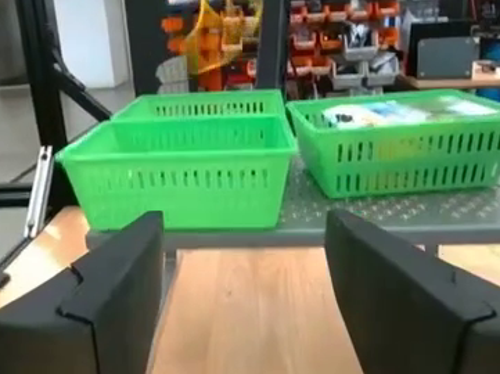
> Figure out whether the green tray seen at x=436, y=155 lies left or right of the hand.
right
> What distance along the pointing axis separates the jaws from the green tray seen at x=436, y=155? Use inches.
7.7
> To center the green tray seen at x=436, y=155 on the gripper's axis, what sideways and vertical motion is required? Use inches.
right 6.1, then down 2.2
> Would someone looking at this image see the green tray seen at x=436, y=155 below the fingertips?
no
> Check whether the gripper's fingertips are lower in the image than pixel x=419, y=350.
no
